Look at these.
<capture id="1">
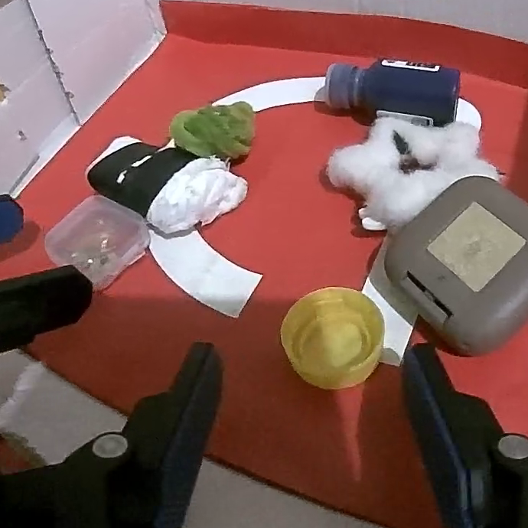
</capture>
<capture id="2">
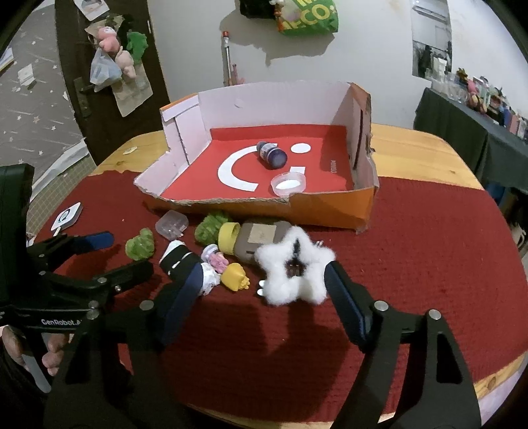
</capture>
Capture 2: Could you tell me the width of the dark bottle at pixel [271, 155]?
About 2.9 centimeters.
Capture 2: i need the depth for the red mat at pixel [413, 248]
It's roughly 16.1 centimeters from the lens.
